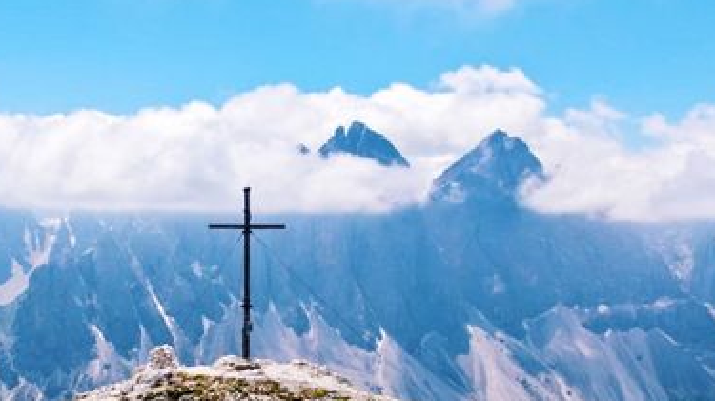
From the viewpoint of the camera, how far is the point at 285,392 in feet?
139

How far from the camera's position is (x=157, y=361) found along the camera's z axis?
156 feet

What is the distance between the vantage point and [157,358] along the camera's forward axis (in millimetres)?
47875

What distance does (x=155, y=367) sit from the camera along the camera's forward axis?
46.5 m

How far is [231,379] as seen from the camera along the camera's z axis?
43996 mm

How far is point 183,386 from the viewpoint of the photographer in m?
43.3

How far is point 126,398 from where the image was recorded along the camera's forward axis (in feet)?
140

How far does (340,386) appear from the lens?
44969 mm

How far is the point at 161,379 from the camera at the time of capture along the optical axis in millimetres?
44546
